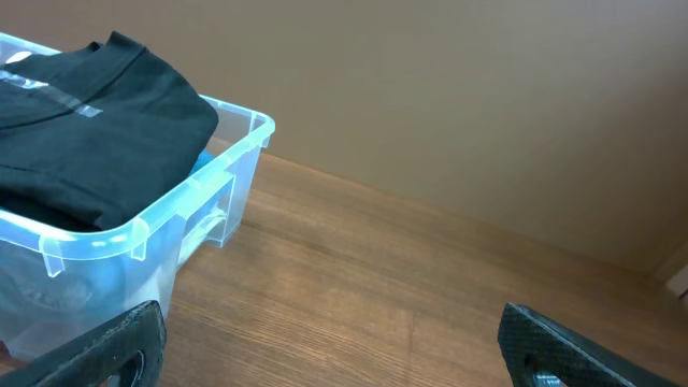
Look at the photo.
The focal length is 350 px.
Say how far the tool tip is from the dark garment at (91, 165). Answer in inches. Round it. 9 inches
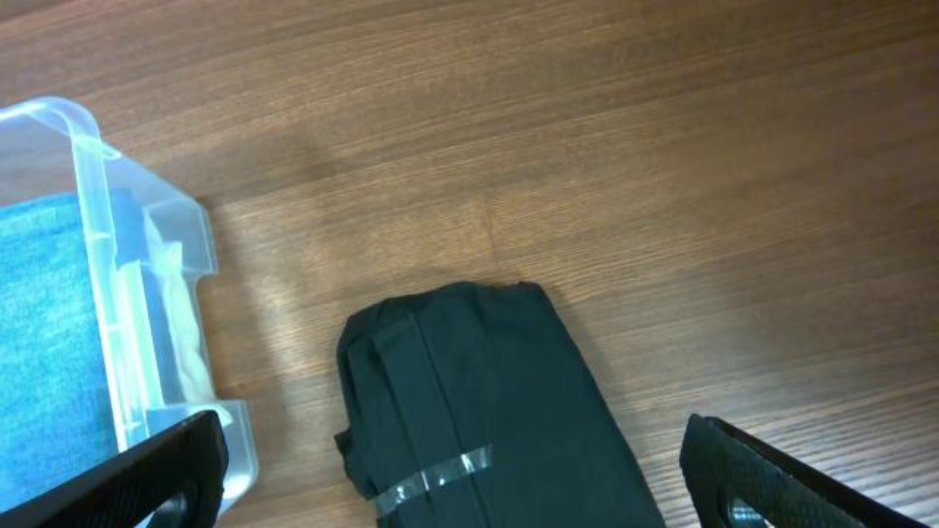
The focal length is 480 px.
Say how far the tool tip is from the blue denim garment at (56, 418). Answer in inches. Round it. 12 inches
